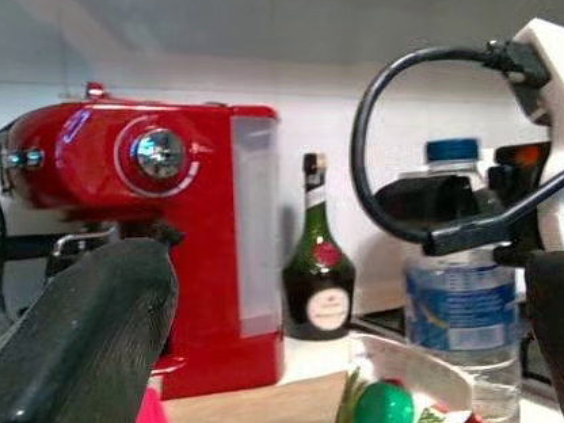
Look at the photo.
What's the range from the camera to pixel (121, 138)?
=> About 0.481 meters.
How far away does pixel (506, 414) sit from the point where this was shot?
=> About 0.302 meters.
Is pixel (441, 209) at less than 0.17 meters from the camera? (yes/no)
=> No.
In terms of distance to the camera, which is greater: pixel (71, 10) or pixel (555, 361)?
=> Pixel (71, 10).
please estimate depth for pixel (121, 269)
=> About 0.079 meters.
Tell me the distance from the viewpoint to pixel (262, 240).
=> About 0.547 meters.
